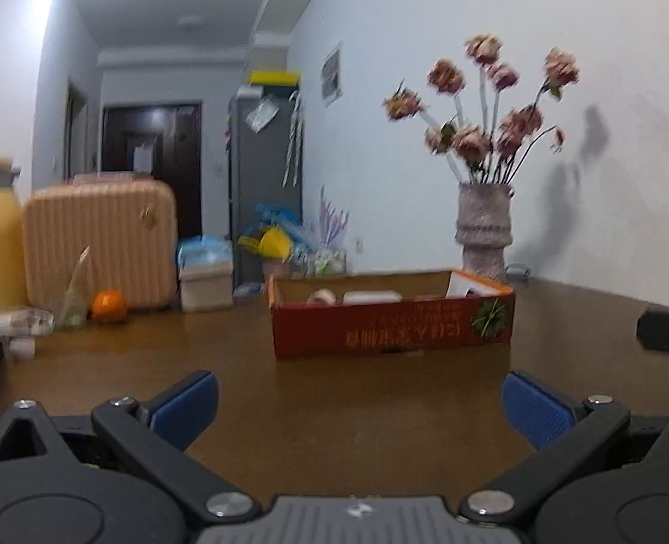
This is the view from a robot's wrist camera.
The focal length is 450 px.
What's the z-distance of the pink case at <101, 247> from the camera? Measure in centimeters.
The depth is 73 centimeters.
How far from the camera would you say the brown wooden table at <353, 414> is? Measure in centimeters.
The camera is 40 centimeters from the brown wooden table at <353, 414>.
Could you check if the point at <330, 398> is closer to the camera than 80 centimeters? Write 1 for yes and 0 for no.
1
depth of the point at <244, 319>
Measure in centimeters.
About 74 centimeters.
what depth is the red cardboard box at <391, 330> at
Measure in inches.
The red cardboard box at <391, 330> sits about 22 inches away.
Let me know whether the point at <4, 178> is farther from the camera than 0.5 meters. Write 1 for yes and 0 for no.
1
